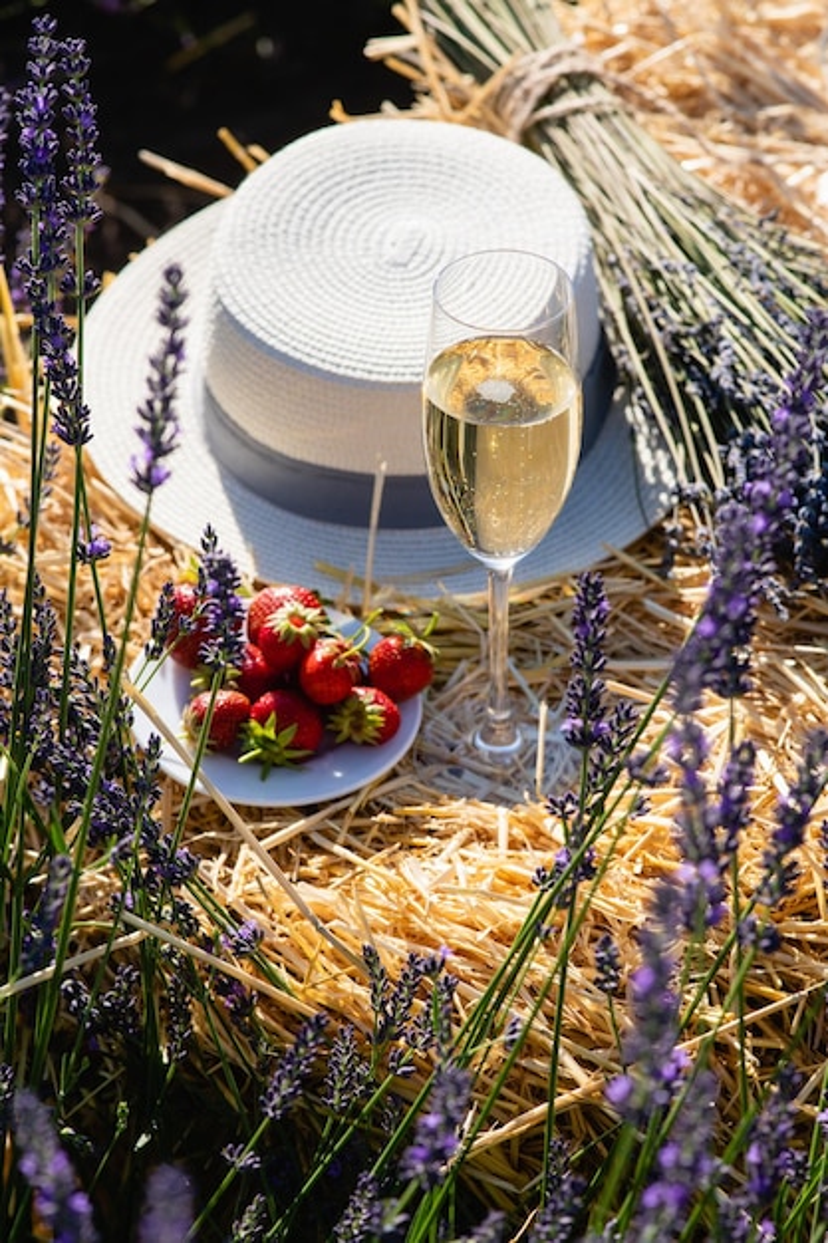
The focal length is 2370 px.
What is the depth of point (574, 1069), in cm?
87.9
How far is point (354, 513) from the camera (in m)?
1.117
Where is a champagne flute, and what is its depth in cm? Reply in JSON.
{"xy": [503, 429], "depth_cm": 91.1}
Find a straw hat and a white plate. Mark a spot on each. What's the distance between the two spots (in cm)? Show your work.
Straw hat: at (350, 358), depth ≈ 107.5 cm
White plate: at (278, 781), depth ≈ 98.4 cm
Difference across the image ≈ 18.8 cm
Depth difference = 107.5 - 98.4 = 9.1 cm
Straight-line distance = sqrt(difference across the image^2 + depth difference^2) = sqrt(18.8^2 + 9.1^2) = 20.9 cm
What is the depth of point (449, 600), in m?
1.068
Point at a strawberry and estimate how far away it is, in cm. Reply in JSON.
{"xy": [282, 729], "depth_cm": 98.1}
